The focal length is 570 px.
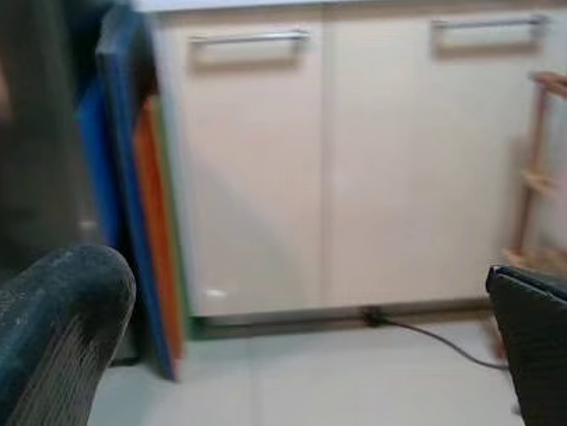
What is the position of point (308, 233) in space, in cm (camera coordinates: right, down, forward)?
(4.8, 4.0, 112.6)

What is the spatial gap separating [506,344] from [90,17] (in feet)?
3.447

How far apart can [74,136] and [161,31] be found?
22.3 cm

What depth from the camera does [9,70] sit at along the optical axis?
0.879 meters

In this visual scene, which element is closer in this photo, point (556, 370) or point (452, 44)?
point (556, 370)

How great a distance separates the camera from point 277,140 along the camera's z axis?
1.033m

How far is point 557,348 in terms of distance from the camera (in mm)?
84

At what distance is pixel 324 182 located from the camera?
1.076m

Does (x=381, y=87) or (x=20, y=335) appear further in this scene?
(x=381, y=87)

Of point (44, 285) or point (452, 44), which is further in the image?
point (452, 44)

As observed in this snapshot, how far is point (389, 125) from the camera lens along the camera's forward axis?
1.032 metres

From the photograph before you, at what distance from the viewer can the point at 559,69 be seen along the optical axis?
1.005 meters

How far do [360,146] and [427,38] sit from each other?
213 millimetres

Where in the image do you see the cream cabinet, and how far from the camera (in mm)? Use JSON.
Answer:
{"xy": [364, 167], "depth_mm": 1067}

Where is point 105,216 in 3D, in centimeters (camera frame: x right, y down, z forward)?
(-30.1, 0.6, 95.4)

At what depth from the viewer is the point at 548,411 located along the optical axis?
87 mm

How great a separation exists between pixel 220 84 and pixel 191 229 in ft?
0.950

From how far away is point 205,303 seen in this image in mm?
1193
